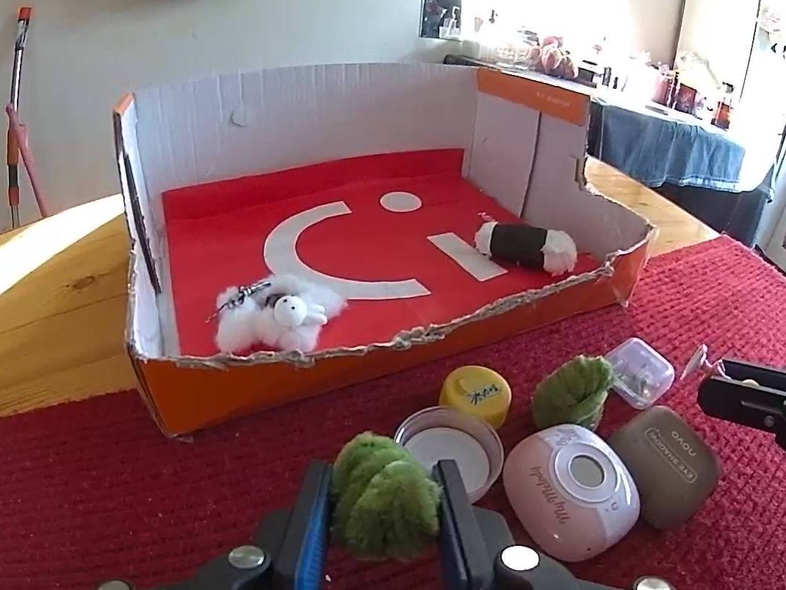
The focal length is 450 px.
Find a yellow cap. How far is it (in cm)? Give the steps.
Location: (475, 394)
Edge pixels: (446, 377), (509, 407)
Apparent size = √((509 - 446)² + (407 - 377)²) = 70 px
Physical size ≈ 3.0 cm
Distance = focal length · physical size / apparent size = 450 · 3.0 / 70 = 19.3 cm
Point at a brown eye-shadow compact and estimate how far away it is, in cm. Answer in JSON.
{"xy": [668, 468], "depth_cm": 15.0}
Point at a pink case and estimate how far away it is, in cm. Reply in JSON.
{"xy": [573, 490], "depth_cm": 13.7}
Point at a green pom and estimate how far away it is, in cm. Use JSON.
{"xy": [386, 505], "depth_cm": 10.1}
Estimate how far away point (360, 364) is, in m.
0.175
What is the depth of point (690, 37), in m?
1.284
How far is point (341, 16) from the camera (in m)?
1.033
